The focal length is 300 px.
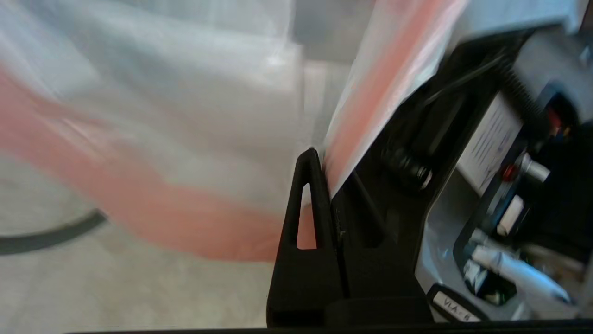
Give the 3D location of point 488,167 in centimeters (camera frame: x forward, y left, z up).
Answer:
(35.4, -22.6, 0.4)

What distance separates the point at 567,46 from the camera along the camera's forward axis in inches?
15.00

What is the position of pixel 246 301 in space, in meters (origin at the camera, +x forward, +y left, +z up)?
(0.517, 0.088, -0.225)

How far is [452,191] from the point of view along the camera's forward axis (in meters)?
0.33

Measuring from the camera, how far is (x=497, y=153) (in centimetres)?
35.5

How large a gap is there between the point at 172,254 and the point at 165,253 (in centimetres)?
1.0

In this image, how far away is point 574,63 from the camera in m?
0.39

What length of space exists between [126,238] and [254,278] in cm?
20.9

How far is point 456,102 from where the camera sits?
32.4cm

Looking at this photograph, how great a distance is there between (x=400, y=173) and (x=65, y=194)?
42.7 centimetres

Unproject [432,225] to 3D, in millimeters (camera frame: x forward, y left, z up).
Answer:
(328, -148, -59)

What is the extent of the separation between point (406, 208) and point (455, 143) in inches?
3.50

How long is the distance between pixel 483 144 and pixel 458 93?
64mm

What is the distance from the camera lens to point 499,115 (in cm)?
33.5

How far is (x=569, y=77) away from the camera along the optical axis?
388mm

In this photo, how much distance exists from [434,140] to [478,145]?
0.164 ft

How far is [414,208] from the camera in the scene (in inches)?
13.08

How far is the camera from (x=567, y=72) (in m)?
0.39
